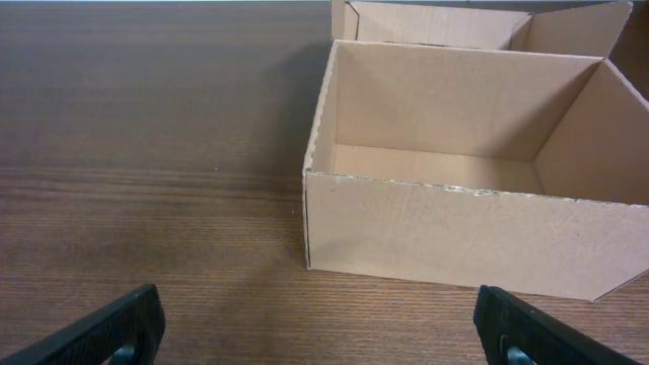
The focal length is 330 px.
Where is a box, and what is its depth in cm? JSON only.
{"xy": [477, 160], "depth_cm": 30.3}
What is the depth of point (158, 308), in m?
0.093
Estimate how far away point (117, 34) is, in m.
0.472
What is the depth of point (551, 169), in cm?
27.5
